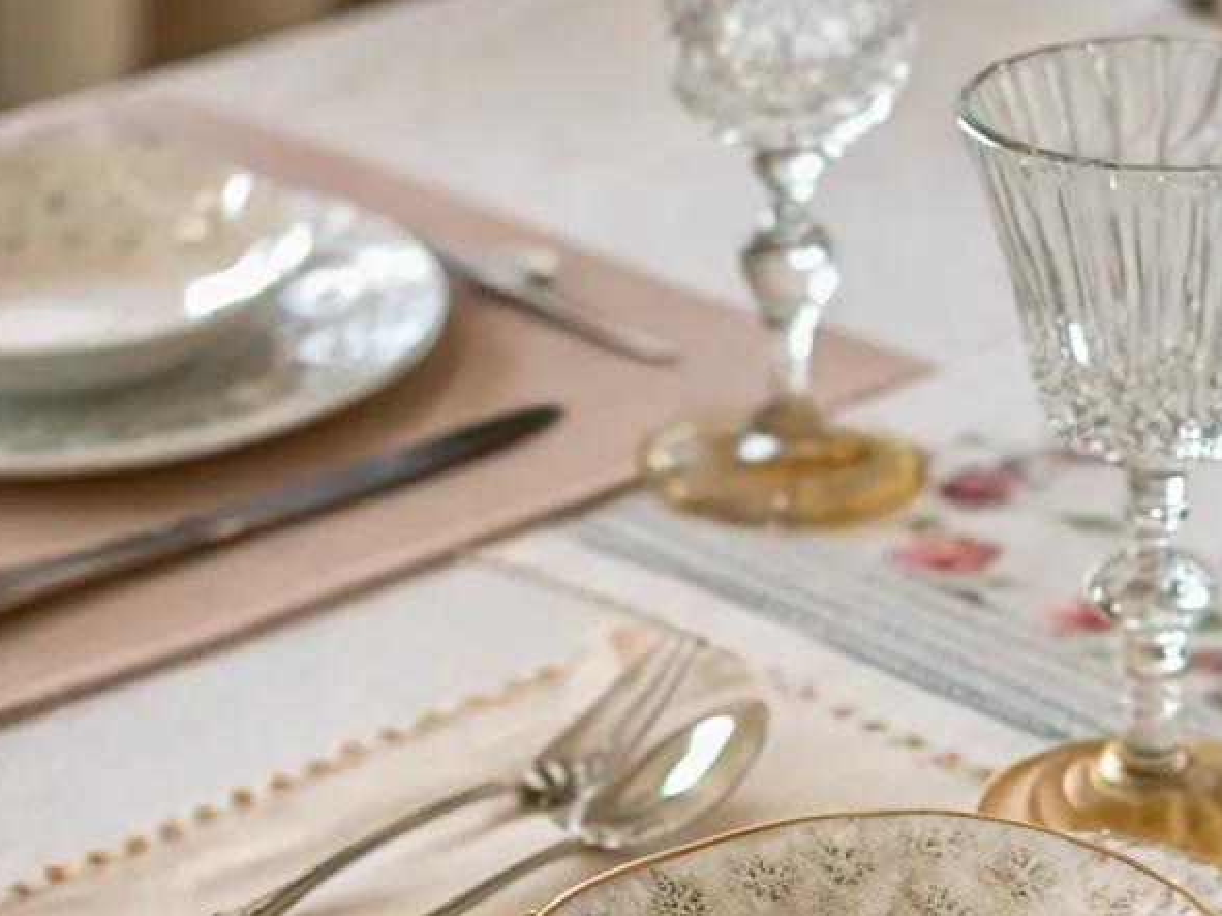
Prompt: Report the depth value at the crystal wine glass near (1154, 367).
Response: 1.5 m

